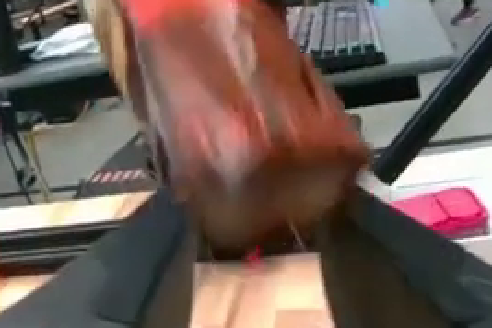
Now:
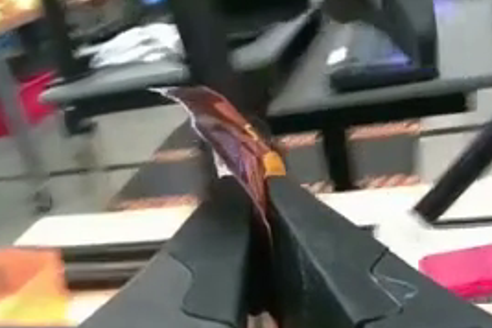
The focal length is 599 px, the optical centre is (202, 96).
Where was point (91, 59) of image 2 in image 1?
[32, 52]
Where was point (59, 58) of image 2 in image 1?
out of view
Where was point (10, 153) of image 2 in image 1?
out of view
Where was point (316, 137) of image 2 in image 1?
hidden
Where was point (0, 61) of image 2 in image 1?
out of view
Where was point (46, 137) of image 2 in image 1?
out of view
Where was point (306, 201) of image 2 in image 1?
on the gripper
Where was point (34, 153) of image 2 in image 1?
out of view
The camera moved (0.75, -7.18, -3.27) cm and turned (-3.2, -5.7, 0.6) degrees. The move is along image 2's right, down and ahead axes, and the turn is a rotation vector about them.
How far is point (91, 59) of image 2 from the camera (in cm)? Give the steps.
Match in image 1: (32, 52)
Lens distortion: small
Without the rotation = (32, 52) rotated by (3.2, 5.7, -0.6) degrees = (93, 21)
Shift in y = 21 - 59 = -38 px
Pixels from centre = 21 - 96 = -75 px
Depth = (focal length × move down - pixels from centre × move ahead) / shift = (599 × (-7.18) - (-75) × (-3.27)) / (-38) = (-4300.82 - 245.25) / (-38) = -4546.07 / (-38) = 119.6 cm
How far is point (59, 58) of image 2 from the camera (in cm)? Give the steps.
Match in image 1: out of view, so can't triangulate
Estimated depth ≈ 116.6 cm
